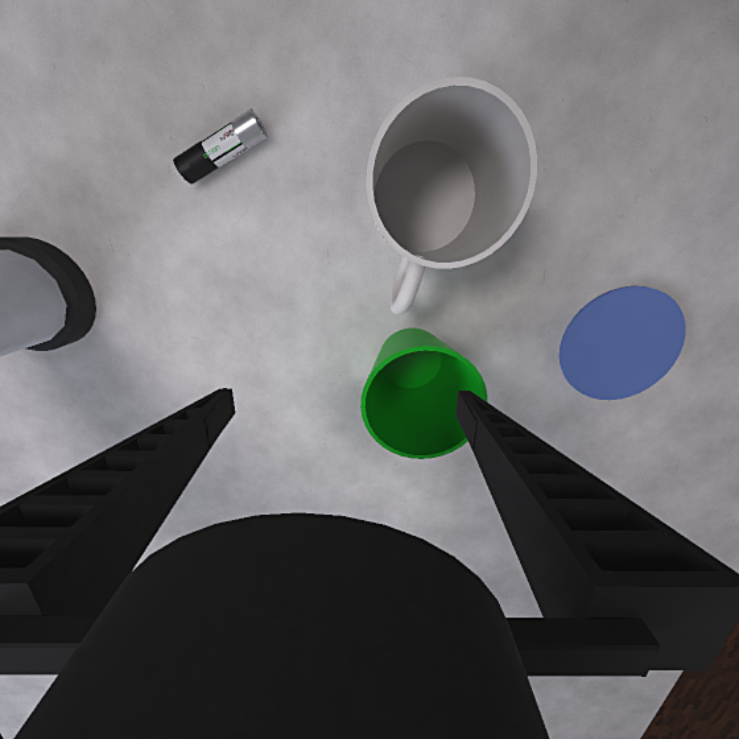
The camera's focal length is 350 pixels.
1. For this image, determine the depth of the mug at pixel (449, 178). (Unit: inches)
10.0 in
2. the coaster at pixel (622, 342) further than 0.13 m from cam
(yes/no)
Yes
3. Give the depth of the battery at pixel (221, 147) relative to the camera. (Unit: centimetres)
23.8 cm
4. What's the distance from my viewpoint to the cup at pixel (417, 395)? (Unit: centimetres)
30.5 cm
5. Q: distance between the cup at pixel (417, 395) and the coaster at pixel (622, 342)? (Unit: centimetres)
17.7 cm
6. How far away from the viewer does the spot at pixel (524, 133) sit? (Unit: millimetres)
159 mm
